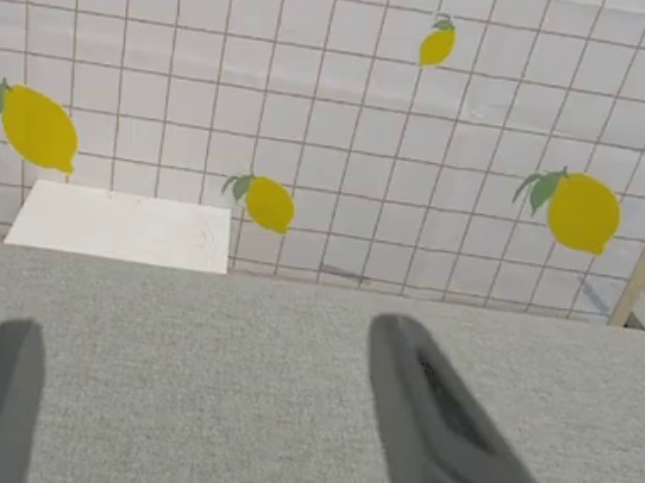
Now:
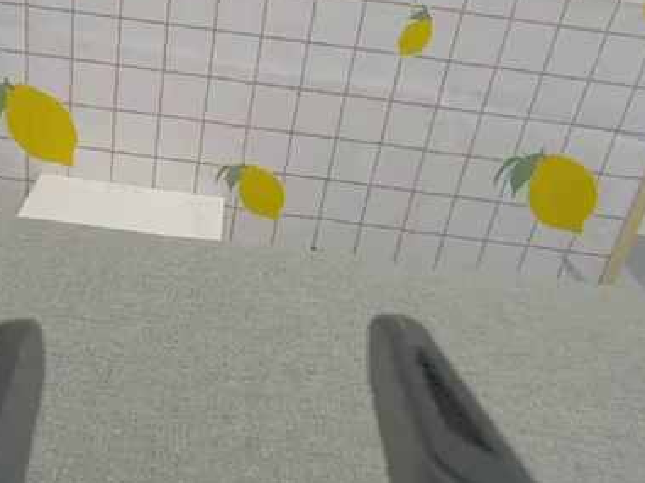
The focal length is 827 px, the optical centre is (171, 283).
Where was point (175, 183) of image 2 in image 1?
[179, 194]
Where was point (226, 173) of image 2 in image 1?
[233, 184]
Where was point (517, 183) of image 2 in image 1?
[536, 202]
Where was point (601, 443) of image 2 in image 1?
out of view
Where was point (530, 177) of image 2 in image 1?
[551, 195]
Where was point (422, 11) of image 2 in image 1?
[445, 20]
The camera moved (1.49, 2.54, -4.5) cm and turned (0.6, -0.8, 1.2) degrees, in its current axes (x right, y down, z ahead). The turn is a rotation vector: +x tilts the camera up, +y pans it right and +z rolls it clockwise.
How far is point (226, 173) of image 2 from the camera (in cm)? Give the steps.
Same point in image 1: (233, 184)
Lens distortion: small
With the camera's turn undone = (233, 184) rotated by (-0.6, 0.8, -1.2) degrees = (243, 191)
Shift in y = 191 - 173 = 18 px
Pixels from centre = 191 - 283 = -92 px
Depth = (focal length · move down - pixels from centre · move ahead) / shift = (827 · 2.54 - (-92) · (-4.5)) / 18 = (2100.58 - 414) / 18 = 1686.58 / 18 = 93.7 cm
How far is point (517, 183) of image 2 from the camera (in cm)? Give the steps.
Same point in image 1: (536, 202)
Lens distortion: small
With the camera's turn undone = (536, 202) rotated by (-0.6, 0.8, -1.2) degrees = (548, 202)
Shift in x = 548 - 517 = 31 px
Pixels from centre = 548 - 171 = 377 px
Depth = (focal length · move right - pixels from centre · move ahead) / shift = (827 · 1.49 - 377 · (-4.5)) / 31 = (1232.23 - (-1696.5)) / 31 = 2928.73 / 31 = 94.5 cm
